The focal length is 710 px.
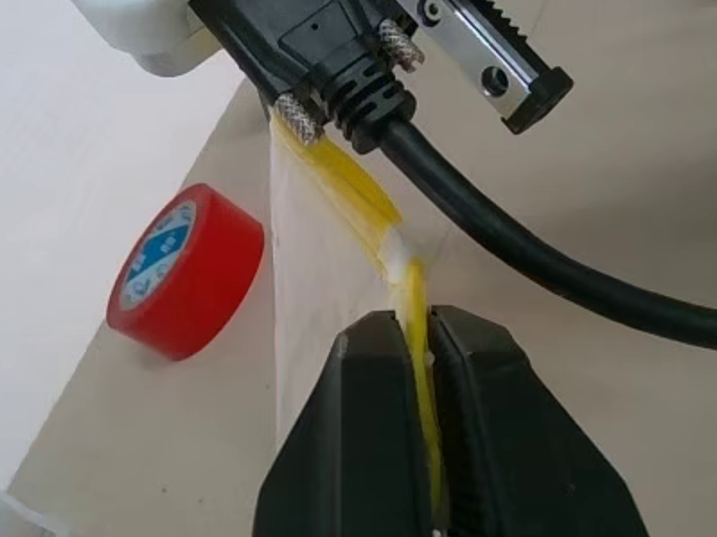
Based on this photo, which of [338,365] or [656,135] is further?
[656,135]

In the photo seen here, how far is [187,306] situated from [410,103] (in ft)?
1.184

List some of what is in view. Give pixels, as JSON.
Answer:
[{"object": "clear plastic bag", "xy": [329, 218]}]

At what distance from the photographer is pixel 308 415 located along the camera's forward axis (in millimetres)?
74

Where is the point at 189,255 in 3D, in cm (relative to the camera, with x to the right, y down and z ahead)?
(-10.4, -0.8, 43.3)

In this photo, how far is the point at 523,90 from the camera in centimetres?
13.5

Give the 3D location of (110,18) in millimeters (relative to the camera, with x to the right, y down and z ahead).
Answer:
(-34, -34, 94)

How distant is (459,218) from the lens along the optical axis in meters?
0.101

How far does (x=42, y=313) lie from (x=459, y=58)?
70.8cm

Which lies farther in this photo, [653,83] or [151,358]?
[151,358]

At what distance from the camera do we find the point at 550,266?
10.3 cm

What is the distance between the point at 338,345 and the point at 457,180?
0.107 feet

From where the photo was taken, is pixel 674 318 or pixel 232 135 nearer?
pixel 674 318

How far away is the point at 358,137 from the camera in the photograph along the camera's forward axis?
0.098 metres

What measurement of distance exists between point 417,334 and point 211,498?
28.8 cm

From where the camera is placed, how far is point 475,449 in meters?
0.067

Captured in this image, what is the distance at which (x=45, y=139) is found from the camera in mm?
741

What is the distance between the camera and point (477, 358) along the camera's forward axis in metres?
0.077
